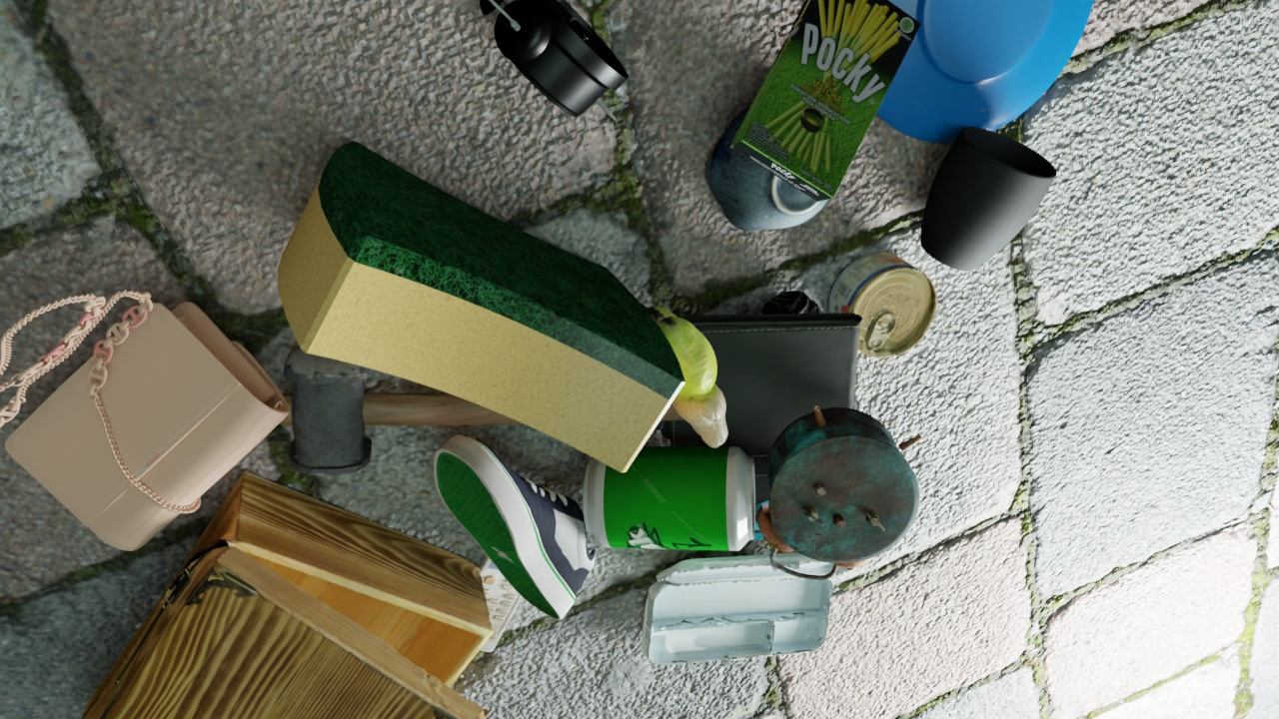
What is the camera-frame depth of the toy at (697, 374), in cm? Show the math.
Opposite edges: (680, 316), (712, 448)
Real size across the view ≈ 10.4 cm
Size in pixels = √((712 - 680)² + (448 - 316)²) = 136 px
Focal length ≈ 920 px
Depth = focal length × real size / size in pixels = 920 × 10.4 / 136 = 70.4 cm
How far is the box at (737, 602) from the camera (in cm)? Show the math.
Opposite edges: (644, 614), (830, 599)
Real size across the view ≈ 18.6 cm
Size in pixels = √((830 - 644)² + (614 - 599)²) = 187 px
Depth = focal length × real size / size in pixels = 920 × 18.6 / 187 = 91.5 cm
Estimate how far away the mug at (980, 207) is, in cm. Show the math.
Opposite edges: (1015, 140), (943, 264)
Real size across the view ≈ 12.1 cm
Size in pixels = √((1015 - 943)² + (264 - 140)²) = 143 px
Depth = focal length × real size / size in pixels = 920 × 12.1 / 143 = 77.8 cm
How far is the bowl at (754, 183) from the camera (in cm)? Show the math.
Opposite edges: (726, 129), (809, 220)
Real size across the view ≈ 9.6 cm
Size in pixels = √((809 - 726)² + (220 - 129)²) = 123 px
Depth = focal length × real size / size in pixels = 920 × 9.6 / 123 = 71.8 cm
